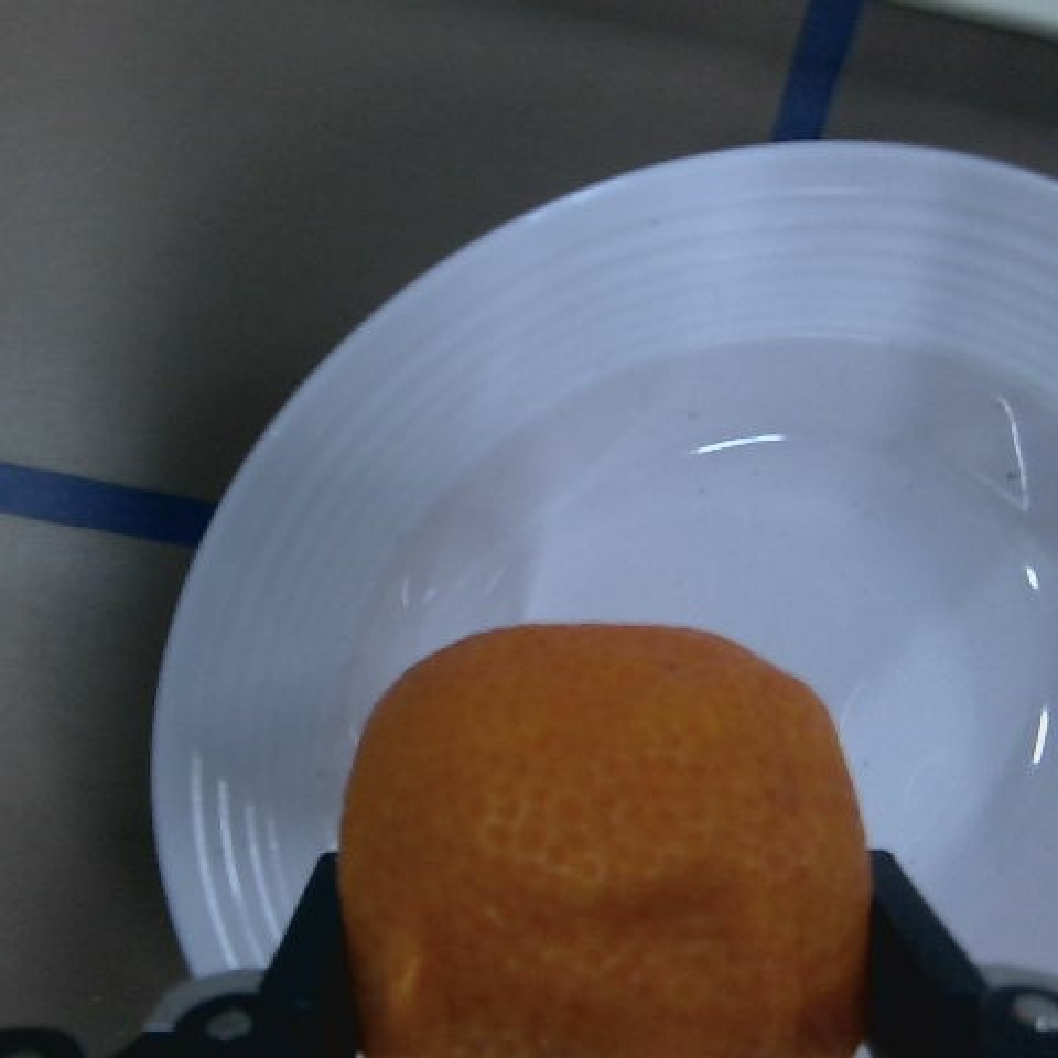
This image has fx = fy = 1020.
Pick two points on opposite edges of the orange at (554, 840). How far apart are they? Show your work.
Real size ~ 6.9 cm
Opposite edges: (340, 840), (865, 840)
Size in pixels = 865 - 340 = 525 px
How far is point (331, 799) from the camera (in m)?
0.188
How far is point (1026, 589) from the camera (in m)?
0.197
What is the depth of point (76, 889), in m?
0.219
